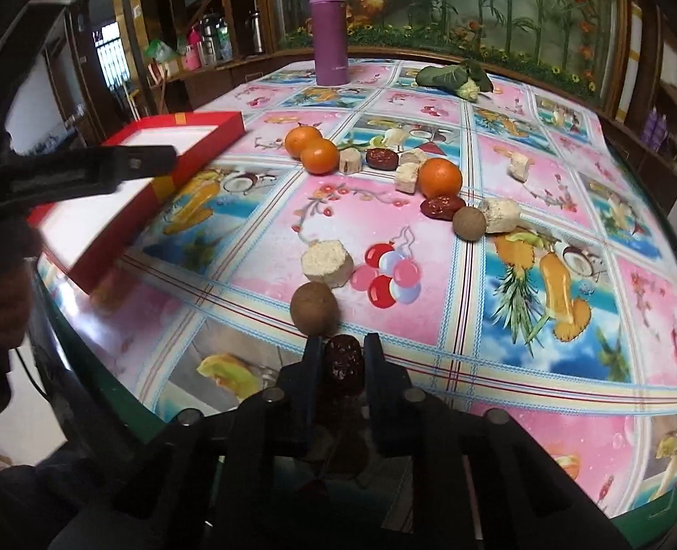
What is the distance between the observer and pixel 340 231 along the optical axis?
172 millimetres

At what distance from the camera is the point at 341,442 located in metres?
0.095

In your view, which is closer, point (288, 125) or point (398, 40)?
point (288, 125)

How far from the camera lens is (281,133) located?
0.914ft

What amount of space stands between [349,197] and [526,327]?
14.5 centimetres

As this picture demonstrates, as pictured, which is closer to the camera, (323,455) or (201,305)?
(323,455)

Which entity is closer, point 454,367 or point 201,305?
point 454,367

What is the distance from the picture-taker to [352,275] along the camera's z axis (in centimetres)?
15.0

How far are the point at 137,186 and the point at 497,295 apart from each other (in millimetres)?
336

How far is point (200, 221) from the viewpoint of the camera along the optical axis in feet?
0.624

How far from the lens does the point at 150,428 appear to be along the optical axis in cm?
9.6

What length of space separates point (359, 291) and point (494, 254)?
0.297ft

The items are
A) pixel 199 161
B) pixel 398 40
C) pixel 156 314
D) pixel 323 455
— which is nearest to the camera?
pixel 323 455

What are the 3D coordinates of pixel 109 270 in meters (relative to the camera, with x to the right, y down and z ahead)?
(-0.185, -0.004, 0.167)

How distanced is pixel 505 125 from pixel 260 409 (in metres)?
0.426

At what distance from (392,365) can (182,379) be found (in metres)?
0.101

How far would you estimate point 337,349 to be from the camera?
114mm

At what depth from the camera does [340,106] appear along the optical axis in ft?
1.057

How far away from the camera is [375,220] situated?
0.177 meters

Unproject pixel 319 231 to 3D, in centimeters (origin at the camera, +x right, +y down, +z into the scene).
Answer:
(-1.2, -2.8, 17.3)

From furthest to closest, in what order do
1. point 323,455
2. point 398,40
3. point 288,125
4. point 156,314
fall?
point 398,40 > point 288,125 > point 156,314 > point 323,455

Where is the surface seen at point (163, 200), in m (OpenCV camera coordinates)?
(-0.161, -0.068, 0.211)

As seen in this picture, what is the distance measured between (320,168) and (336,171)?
17 millimetres
